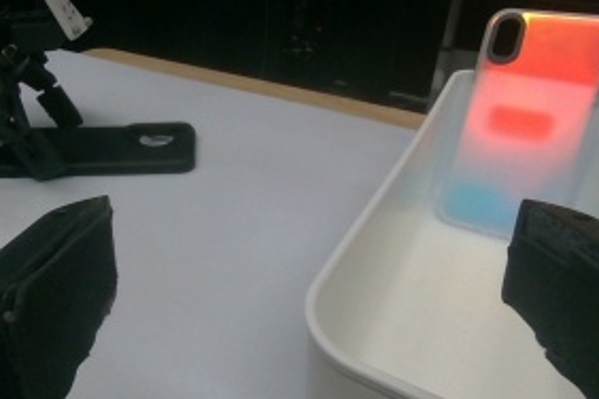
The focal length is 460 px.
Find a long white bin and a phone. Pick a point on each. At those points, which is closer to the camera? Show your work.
Long white bin: pixel (434, 376), depth ≈ 21.6 cm
Phone: pixel (546, 54), depth ≈ 29.0 cm
Depths: 21.6 < 29.0
Closer: long white bin
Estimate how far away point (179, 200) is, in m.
0.342
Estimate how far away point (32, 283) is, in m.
0.066
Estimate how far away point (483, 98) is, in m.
0.308
